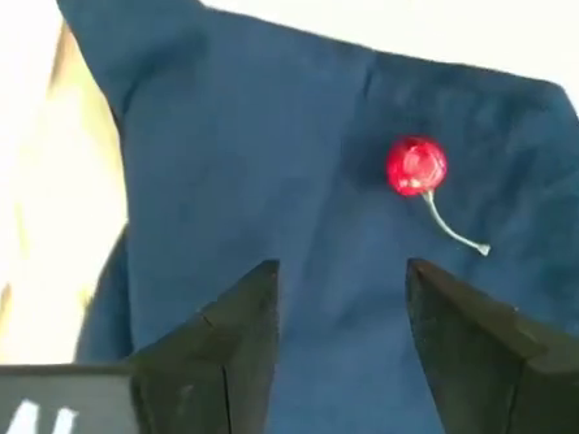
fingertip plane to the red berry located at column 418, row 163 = 2.0 in
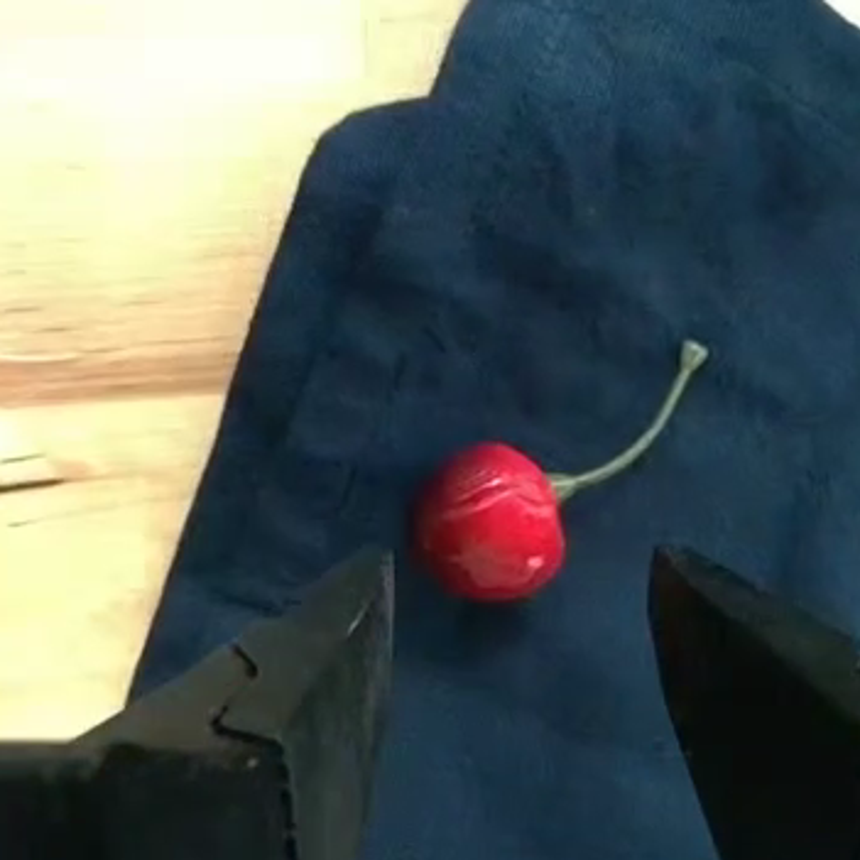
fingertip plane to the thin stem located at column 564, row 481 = 0.6 in
